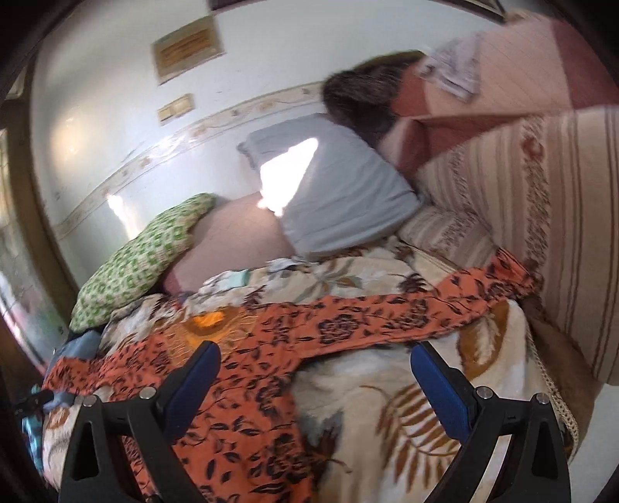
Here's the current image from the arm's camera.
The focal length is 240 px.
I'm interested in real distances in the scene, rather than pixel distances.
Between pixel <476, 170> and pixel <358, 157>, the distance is 36.0 cm.
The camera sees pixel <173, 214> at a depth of 69.6 cm.
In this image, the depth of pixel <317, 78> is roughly 72.8 cm.
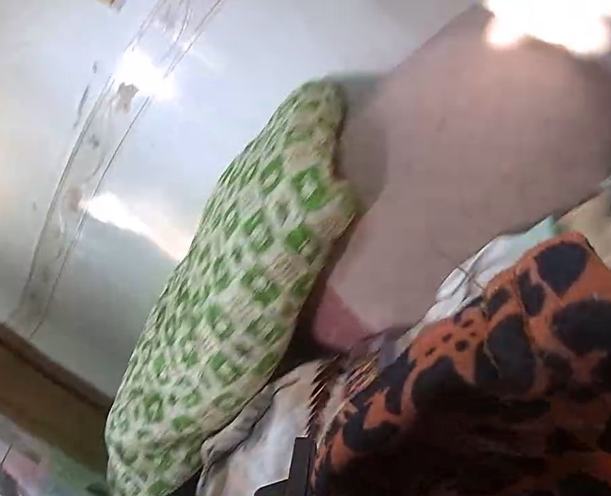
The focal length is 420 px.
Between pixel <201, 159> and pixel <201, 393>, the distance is 45.3 cm.
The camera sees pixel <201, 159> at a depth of 77.1 cm.
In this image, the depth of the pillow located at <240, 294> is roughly 45.7 cm.
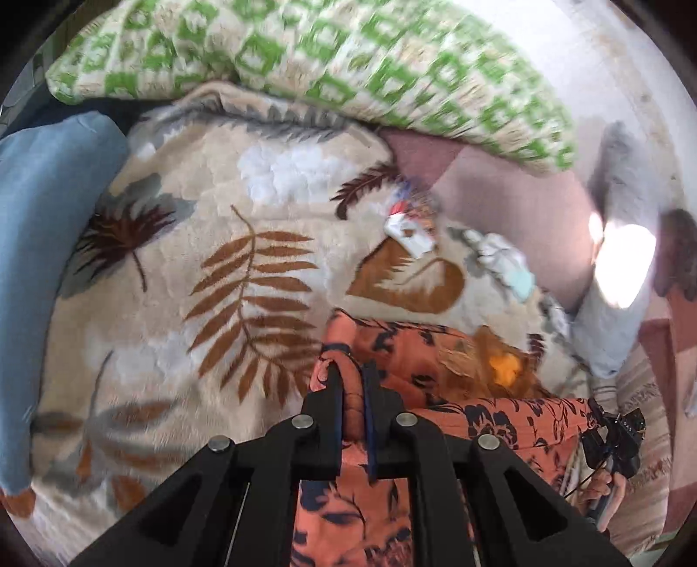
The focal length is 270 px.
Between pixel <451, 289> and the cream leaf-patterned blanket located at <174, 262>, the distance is 30.0 cm.
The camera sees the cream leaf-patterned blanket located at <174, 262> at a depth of 17.8 cm.
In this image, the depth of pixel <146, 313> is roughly 15.8 cm.
